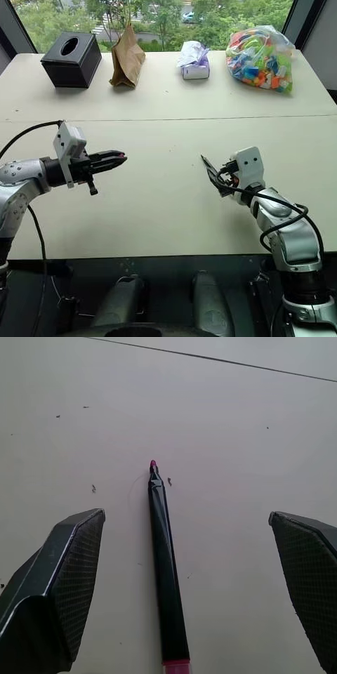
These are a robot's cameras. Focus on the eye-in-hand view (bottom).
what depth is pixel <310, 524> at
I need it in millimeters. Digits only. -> 81
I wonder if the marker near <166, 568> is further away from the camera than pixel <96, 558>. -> yes
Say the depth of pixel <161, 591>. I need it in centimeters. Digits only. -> 12.2
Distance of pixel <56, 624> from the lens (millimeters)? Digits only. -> 60
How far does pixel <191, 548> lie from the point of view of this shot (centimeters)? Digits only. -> 13.8
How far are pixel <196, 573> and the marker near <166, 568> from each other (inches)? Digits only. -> 0.6
